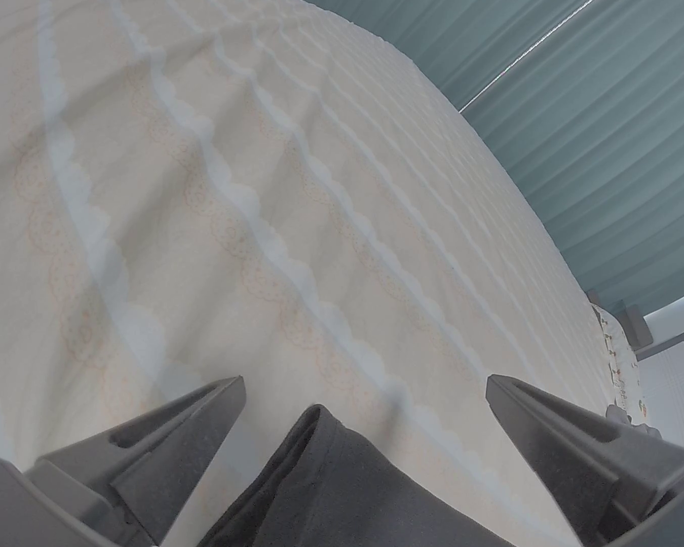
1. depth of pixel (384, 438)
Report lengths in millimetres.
126 mm
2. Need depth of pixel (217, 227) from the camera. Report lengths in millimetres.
122 mm
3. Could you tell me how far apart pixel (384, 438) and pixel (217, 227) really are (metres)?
0.137 m
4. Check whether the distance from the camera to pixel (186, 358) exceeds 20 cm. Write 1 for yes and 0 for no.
0
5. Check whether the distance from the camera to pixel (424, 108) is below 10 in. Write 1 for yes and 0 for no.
0
